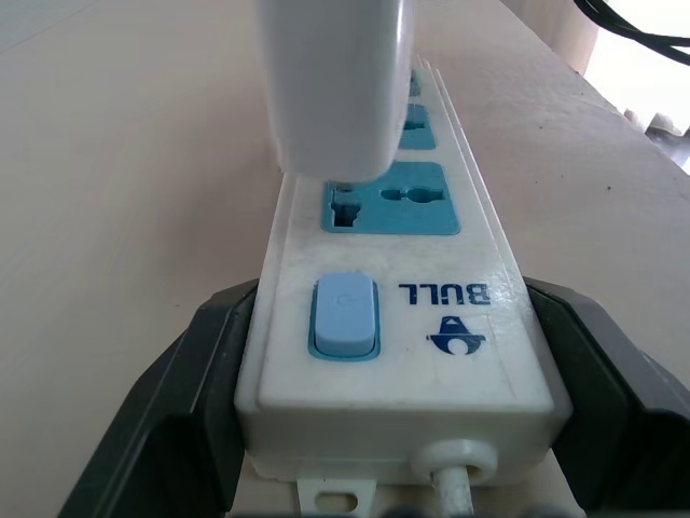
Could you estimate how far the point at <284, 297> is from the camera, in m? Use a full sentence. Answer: Measured from the camera, the point at <284, 297> is 0.085 m away.
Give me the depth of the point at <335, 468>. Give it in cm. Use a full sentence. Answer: The camera sees the point at <335, 468> at a depth of 8.2 cm.
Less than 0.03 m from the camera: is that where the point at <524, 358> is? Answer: no
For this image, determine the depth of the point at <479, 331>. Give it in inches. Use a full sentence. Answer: From the viewpoint of this photo, the point at <479, 331> is 3.1 in away.
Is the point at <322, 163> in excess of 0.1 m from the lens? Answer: no
